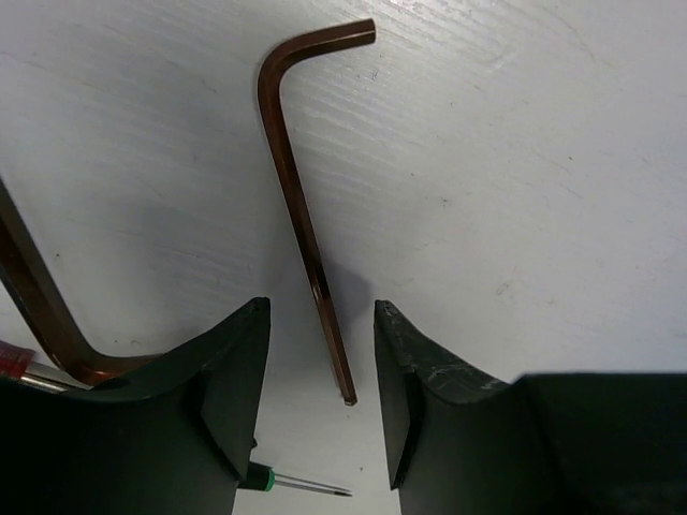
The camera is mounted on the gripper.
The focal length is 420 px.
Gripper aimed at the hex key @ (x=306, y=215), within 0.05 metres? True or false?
true
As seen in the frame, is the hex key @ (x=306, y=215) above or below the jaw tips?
above
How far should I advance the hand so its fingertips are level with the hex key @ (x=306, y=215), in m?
0.017
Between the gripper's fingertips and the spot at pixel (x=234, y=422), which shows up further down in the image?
the spot at pixel (x=234, y=422)
